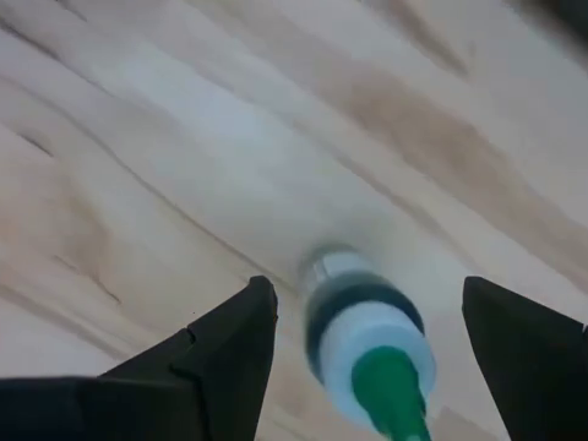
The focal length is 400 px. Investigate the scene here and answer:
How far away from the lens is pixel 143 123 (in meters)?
0.181

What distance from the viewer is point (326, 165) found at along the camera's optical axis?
183mm

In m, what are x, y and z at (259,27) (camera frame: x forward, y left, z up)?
(0.178, 0.015, 0.085)

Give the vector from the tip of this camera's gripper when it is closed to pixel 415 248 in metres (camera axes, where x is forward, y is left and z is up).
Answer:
(0.078, -0.037, 0.006)

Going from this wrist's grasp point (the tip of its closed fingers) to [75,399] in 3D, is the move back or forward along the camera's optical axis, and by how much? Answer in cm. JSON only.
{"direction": "back", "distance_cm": 7.0}

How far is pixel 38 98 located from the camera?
7.07 inches

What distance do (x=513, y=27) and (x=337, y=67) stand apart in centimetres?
8.7

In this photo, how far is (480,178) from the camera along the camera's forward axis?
0.602ft

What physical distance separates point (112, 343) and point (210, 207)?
7.6cm

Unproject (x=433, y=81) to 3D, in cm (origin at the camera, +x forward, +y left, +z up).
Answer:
(18.0, -6.5, 6.5)

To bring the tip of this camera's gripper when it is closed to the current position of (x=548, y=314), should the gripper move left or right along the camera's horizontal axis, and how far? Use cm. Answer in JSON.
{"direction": "right", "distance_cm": 3.0}

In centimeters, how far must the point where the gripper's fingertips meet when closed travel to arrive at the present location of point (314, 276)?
7.5

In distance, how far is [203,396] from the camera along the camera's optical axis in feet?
0.203

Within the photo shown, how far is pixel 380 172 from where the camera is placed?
183mm

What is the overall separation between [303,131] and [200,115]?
0.150 feet

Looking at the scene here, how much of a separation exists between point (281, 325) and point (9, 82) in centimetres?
15.6

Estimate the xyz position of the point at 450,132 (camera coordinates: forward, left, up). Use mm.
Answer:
(182, -74, 41)

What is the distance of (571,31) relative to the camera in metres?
0.178

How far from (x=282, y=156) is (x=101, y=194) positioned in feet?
0.266

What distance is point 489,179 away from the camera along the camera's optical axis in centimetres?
18.3

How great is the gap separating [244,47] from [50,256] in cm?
12.6

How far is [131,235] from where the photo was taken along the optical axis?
18.5cm
